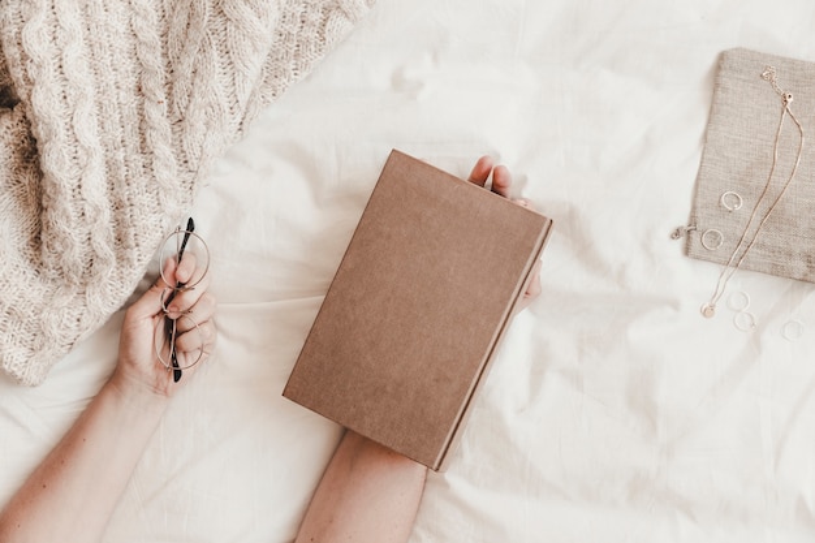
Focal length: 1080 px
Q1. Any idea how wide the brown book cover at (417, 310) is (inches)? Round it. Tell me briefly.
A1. About 5 inches, judging by the image.

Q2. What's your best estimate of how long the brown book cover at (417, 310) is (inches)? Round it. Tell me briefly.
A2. I'd guess 8 inches.

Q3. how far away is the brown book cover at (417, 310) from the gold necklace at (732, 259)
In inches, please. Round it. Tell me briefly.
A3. Somewhere around 11 inches.

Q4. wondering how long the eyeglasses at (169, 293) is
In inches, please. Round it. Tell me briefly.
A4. I'd put the eyeglasses at (169, 293) at 5 inches.

